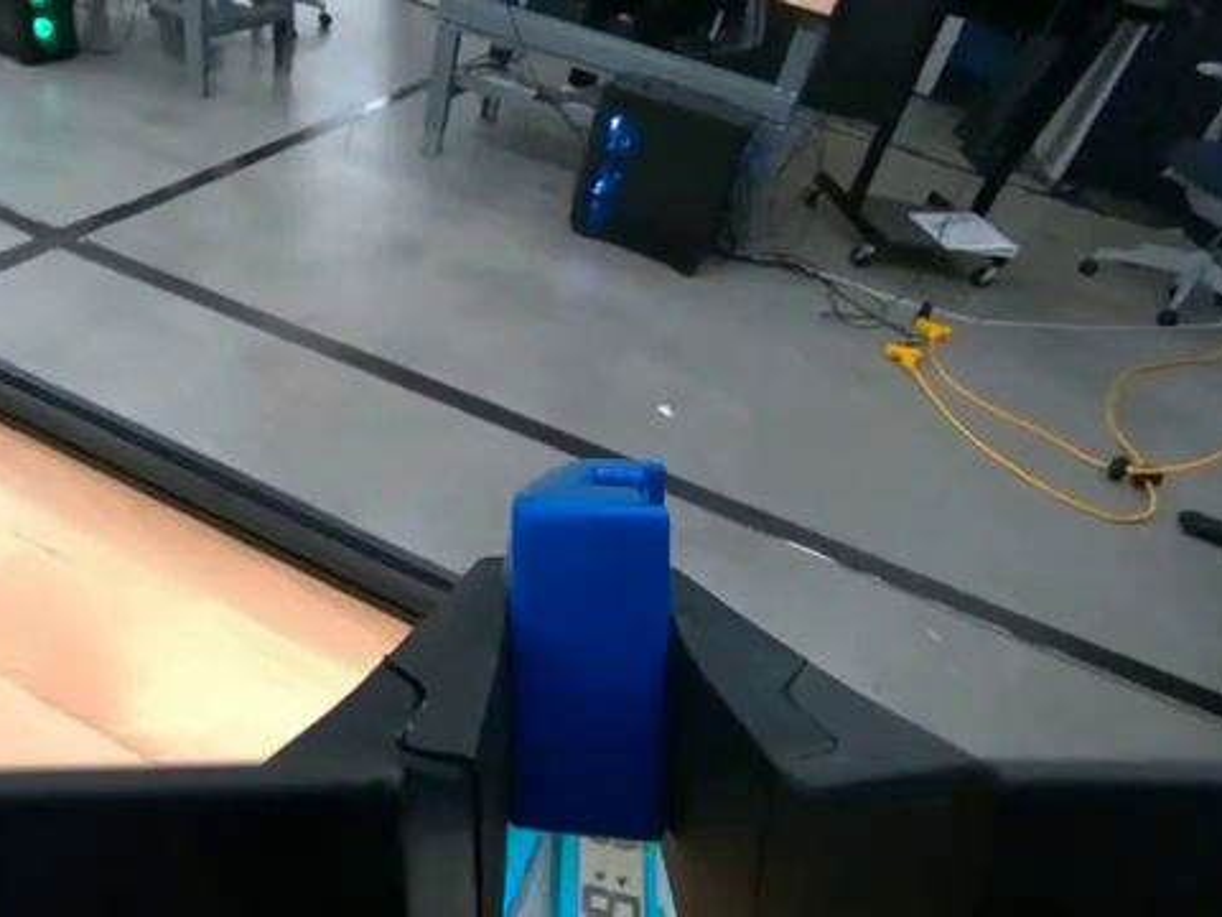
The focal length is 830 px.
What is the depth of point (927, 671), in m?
1.558
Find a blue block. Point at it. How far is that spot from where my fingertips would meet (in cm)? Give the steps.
Where the fingertips would meet: pixel (580, 593), depth ≈ 10.9 cm
Blue block: pixel (586, 640), depth ≈ 8.4 cm
Ahead = object depth - fingertip depth = 8.4 - 10.9 = -2.5 cm
Right of the fingertips ≈ -0.2 cm
Down from the fingertips ≈ 0.1 cm
Total distance = √(ahead² + right² + down²) = √((-2.5)² + (-0.2)² + 0.1²) = 2.5 cm
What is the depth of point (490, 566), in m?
0.103
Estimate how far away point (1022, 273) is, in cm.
330.5
